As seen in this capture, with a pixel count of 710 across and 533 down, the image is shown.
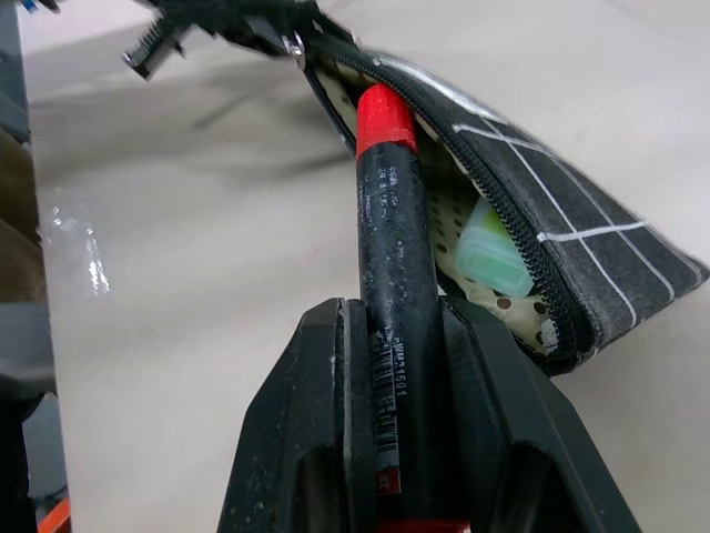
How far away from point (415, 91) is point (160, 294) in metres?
0.154

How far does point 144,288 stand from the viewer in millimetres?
214

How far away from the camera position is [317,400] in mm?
62

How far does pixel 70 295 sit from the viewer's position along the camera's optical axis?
0.716ft

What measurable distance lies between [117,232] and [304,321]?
0.652 feet

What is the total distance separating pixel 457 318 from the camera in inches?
3.17

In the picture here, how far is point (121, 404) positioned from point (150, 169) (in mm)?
141

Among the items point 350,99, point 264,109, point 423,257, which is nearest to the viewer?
point 423,257

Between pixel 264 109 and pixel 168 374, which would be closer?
pixel 168 374

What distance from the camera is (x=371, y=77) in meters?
0.132

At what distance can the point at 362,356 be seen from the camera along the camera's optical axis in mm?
76

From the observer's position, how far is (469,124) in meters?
0.121

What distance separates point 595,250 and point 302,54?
0.128 meters

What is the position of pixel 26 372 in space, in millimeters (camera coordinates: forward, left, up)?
(349, 260, -86)

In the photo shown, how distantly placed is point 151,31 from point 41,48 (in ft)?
0.717

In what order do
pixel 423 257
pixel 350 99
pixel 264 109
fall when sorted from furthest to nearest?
pixel 264 109 → pixel 350 99 → pixel 423 257

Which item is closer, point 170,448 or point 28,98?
point 170,448

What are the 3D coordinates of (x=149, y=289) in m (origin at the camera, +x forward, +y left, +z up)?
(0.213, 0.098, -0.011)

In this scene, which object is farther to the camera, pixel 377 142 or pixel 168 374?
pixel 168 374

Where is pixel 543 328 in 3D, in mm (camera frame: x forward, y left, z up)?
(98, -44, -14)

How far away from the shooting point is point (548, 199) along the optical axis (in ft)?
0.371

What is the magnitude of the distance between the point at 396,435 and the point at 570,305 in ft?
0.176

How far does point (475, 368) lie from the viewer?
0.067 meters
